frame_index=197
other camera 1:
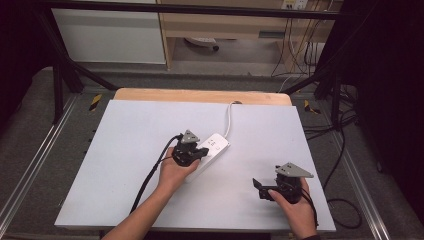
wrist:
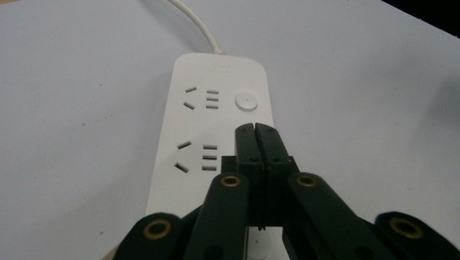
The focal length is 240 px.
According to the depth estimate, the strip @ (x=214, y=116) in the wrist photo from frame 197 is 144mm from the camera.
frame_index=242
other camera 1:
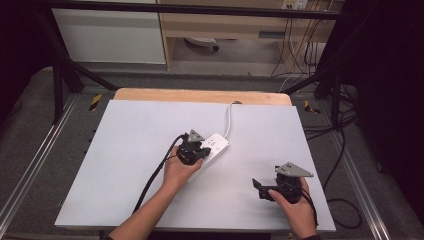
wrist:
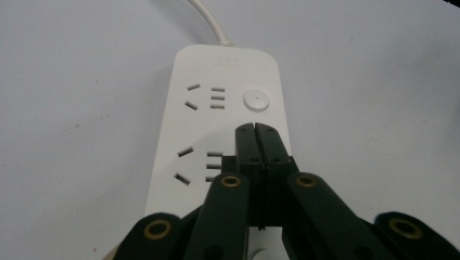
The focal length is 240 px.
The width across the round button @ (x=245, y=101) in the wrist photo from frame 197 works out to 14mm.
